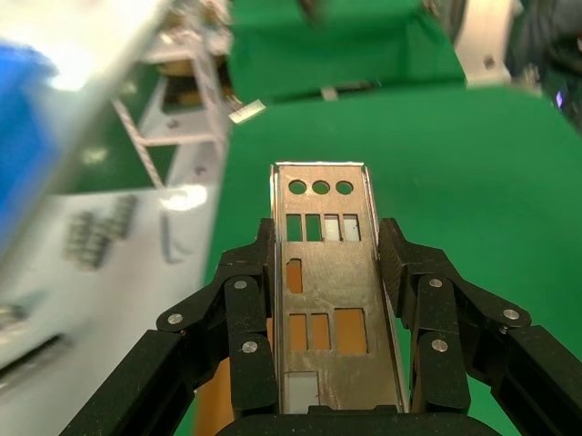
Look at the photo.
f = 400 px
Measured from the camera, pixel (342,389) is fourteen centimetres away.
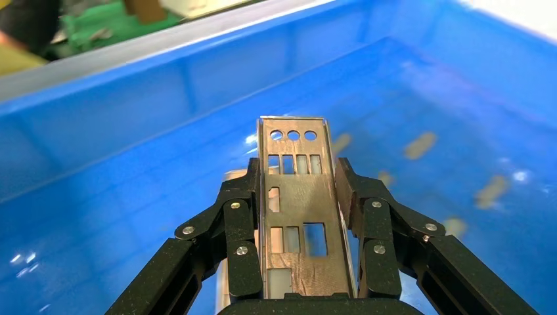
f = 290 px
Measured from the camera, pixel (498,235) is twenty-two centimetres away.
